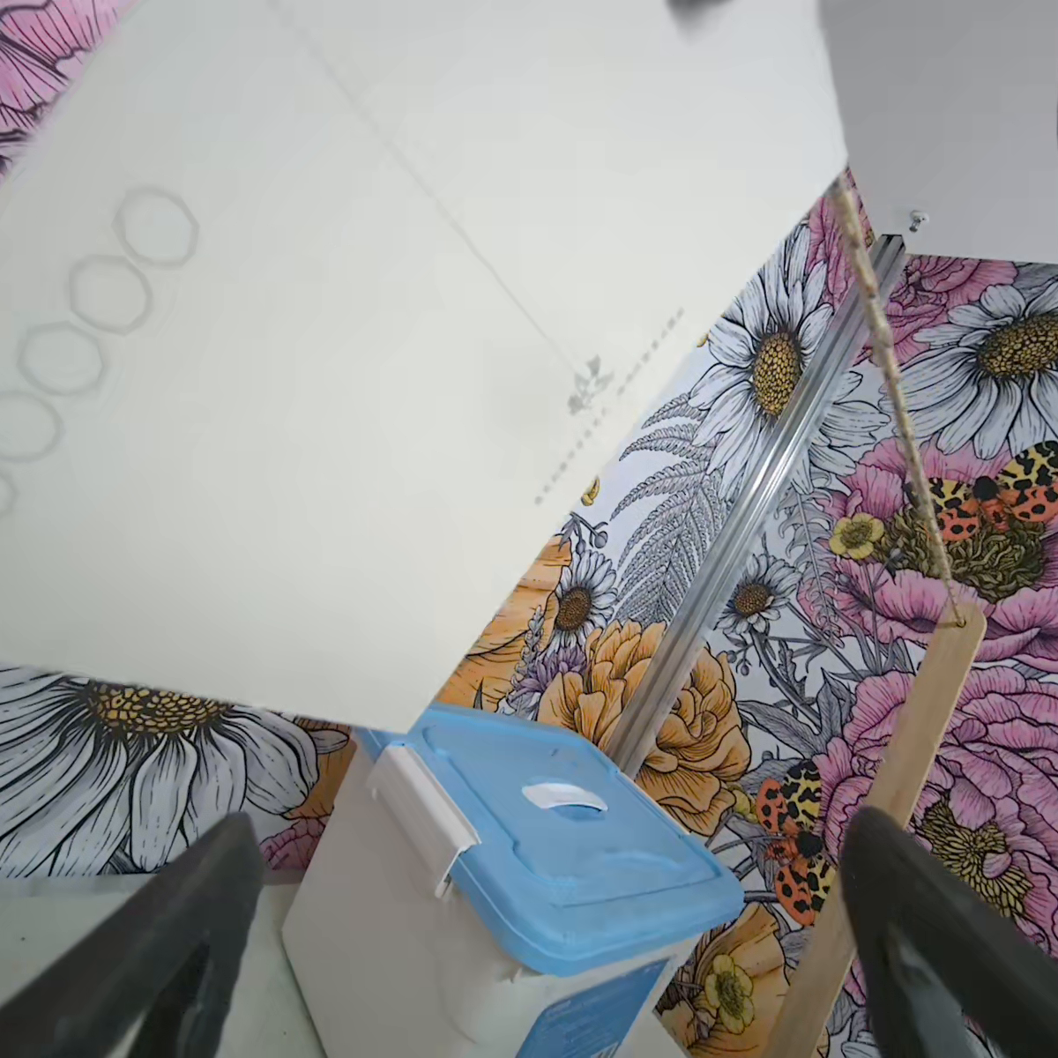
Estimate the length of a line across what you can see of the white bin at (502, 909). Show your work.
Physical size: about 35.7 cm
Edge pixels: (302, 882), (736, 882)
Size in the image = 736 - 302 = 434 px
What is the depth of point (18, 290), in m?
0.07
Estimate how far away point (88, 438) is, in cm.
8.1
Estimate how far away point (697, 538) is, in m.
0.82
